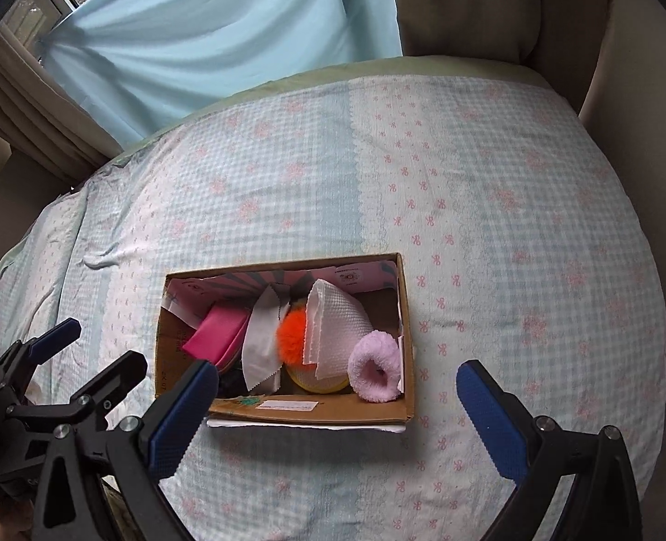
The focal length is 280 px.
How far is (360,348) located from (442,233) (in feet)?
0.662

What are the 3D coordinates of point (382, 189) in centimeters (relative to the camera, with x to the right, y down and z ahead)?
(7.5, -12.5, 41.6)

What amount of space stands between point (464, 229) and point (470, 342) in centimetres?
15.7

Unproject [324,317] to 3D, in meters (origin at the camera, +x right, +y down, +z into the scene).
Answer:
(-0.009, 0.048, 0.286)

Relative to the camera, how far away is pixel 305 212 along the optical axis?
433 millimetres

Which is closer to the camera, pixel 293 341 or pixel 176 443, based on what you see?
pixel 176 443

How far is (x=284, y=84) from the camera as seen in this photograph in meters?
0.597

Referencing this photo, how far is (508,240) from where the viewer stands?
0.339 meters

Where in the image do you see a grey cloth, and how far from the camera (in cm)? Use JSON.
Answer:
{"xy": [261, 350], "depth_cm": 32.8}

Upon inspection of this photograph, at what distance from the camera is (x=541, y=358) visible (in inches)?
10.76

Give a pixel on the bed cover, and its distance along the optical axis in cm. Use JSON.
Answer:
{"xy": [496, 221], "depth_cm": 35.3}

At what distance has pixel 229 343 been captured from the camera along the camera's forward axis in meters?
0.335

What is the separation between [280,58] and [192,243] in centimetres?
69.9

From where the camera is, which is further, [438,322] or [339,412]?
[438,322]

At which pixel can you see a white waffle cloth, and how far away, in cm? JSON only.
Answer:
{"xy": [337, 332], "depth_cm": 28.7}

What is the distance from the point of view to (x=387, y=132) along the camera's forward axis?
17.78 inches

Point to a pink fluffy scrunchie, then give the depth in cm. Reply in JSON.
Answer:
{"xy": [376, 368], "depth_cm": 27.6}

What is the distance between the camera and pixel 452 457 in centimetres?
26.1

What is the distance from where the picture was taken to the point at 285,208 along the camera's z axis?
0.445 meters

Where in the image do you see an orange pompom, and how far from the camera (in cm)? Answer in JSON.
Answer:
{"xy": [291, 332], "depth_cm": 29.9}

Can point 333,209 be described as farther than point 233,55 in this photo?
No

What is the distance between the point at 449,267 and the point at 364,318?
0.442 feet

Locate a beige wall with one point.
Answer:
(649, 122)
